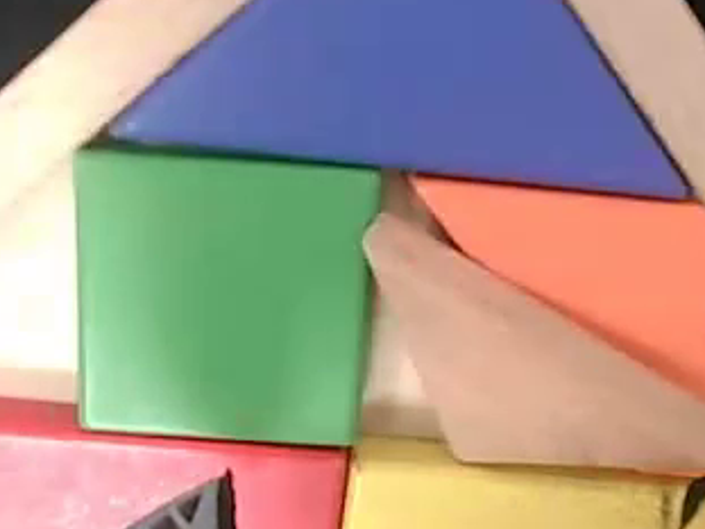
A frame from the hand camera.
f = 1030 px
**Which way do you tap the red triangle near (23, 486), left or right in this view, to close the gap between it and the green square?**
Right.

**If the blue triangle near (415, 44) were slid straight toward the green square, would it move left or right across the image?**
Left.

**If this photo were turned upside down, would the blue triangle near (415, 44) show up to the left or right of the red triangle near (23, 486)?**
Left.

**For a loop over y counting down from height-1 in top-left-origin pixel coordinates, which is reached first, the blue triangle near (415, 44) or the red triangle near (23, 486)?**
The red triangle.

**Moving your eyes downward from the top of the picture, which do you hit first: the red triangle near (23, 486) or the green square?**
The green square.

